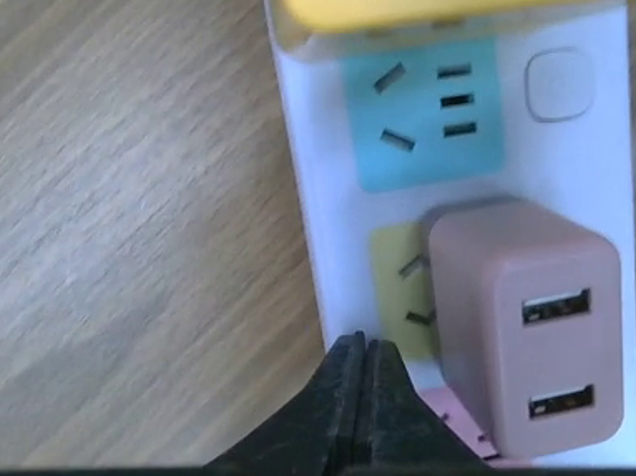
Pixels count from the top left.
Q1. How do pixel 500,111 and pixel 258,184 compare, which is closer to the camera? Reply in plain English.
A1. In the depth comparison of pixel 500,111 and pixel 258,184, the closer one is pixel 500,111.

Q2. How do pixel 440,254 and pixel 243,32 compare, which is closer to the camera? Reply in plain English.
A2. In the depth comparison of pixel 440,254 and pixel 243,32, the closer one is pixel 440,254.

Q3. How do pixel 425,165 and pixel 141,420 compare, which is closer to the camera? Reply in plain English.
A3. In the depth comparison of pixel 425,165 and pixel 141,420, the closer one is pixel 425,165.

Q4. How far is pixel 243,32 from pixel 500,111? Reply in plain English.
A4. Taking depth into account, pixel 243,32 and pixel 500,111 are 6.6 cm apart.

Q5. I want to know how far pixel 141,420 is from pixel 425,165. Reply in plain English.
A5. The real-world distance between pixel 141,420 and pixel 425,165 is approximately 10.5 cm.

Q6. If I'm looking through this camera, how far away is pixel 314,262? Reply in plain English.
A6. Judging by eye, pixel 314,262 is 14.7 cm from the camera.

